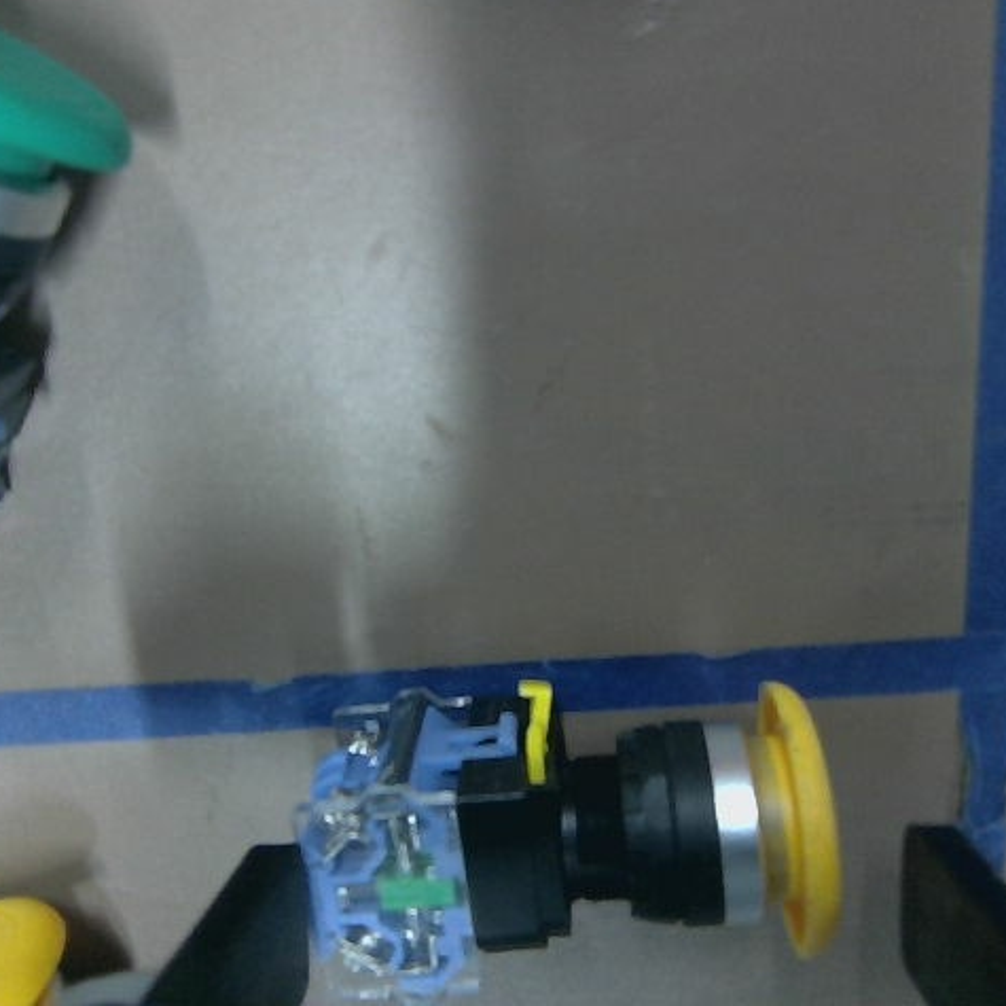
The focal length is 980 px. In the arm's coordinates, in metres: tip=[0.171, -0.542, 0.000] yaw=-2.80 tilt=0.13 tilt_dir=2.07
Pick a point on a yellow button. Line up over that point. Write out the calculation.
Yellow button: pixel (577, 848)
Where the gripper would land: (589, 818)
Gap right in the image ≈ -0.004 m
Gap up in the image ≈ 0.015 m (measured in the arm's xy plane; from this camera angle, the point appears below the landing spot)
Image right, in the arm's axes = (cos(yaw), sin(yaw)) = (cos(-2.80), sin(-2.80)) = (-0.942, -0.335)
Image up, in the arm's axes = (-sin(yaw), cos(yaw)) = (0.335, -0.942)
Move = gap right × image right + gap up × image up = -0.004 × (-0.942, -0.335) + 0.015 × (0.335, -0.942) = (0.009, -0.013) m
New position = tip + move = (0.171, -0.542) + (0.009, -0.013) = (0.180, -0.555) m
Length of the move = √(0.009² + (-0.013)²) = 0.016 m
Lined up to begin with (within 0.02 m)? 0.016 < 0.02, so yes
